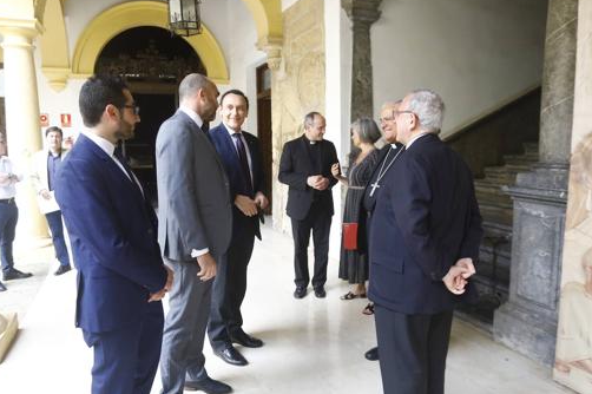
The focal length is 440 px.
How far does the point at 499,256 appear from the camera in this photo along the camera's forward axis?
4.07 m

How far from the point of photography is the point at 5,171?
4225mm

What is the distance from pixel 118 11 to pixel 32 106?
14.0ft

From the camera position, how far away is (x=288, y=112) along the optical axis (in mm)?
6255

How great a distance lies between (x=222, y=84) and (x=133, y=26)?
2244mm

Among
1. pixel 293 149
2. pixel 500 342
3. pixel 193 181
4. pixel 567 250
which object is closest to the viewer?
pixel 193 181

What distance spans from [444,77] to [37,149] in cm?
520

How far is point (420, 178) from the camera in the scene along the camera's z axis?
5.61ft

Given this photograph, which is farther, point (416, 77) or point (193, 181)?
point (416, 77)

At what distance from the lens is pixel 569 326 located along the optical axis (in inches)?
96.9

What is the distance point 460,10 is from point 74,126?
756cm

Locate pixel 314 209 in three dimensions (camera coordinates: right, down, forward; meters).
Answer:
(0.16, 0.11, 3.85)

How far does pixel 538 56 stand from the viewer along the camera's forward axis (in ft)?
18.5

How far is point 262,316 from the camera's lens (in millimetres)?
3556

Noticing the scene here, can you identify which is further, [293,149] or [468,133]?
[468,133]

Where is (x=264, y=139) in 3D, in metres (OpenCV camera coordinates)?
(-0.65, -1.18, 8.94)

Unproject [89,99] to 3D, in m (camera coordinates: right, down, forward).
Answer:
(-0.76, -0.36, 1.57)

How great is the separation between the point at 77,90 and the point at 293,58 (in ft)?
17.7

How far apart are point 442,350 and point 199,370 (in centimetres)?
131

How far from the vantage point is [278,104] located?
6566mm

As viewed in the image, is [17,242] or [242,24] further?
[242,24]

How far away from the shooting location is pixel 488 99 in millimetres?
5387

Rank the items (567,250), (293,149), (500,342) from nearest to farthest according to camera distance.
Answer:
(567,250)
(500,342)
(293,149)
